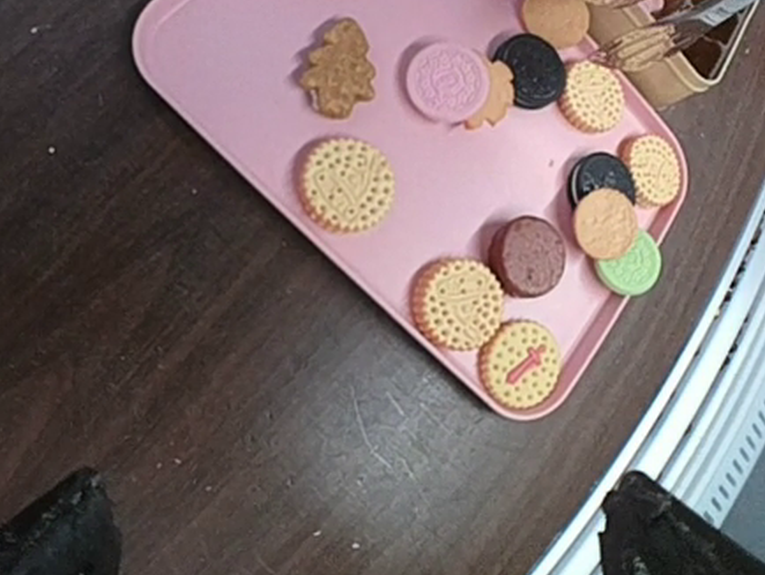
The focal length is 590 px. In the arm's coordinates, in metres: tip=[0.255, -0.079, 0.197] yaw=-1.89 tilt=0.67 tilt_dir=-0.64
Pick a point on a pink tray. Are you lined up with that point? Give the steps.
Pink tray: pixel (222, 39)
Going straight down, the gripper lands at: (263, 395)
Offset right in the image ≈ -0.029 m
Offset up in the image ≈ 0.179 m
Image right, in the arm's axes = (cos(yaw), sin(yaw)) = (cos(-1.89), sin(-1.89)) = (-0.314, -0.949)
Image up, in the arm's axes = (-sin(yaw), cos(yaw)) = (0.949, -0.314)
Move = offset right × image right + offset up × image up = -0.029 × (-0.314, -0.949) + 0.179 × (0.949, -0.314) = (0.179, -0.029) m
Target = tip + move = (0.255, -0.079) + (0.179, -0.029) = (0.434, -0.108) m
Distance to move = √(0.179² + (-0.029)²) = 0.181 m
Lined up (within 0.02 m)? 0.181 ≥ 0.02, so no
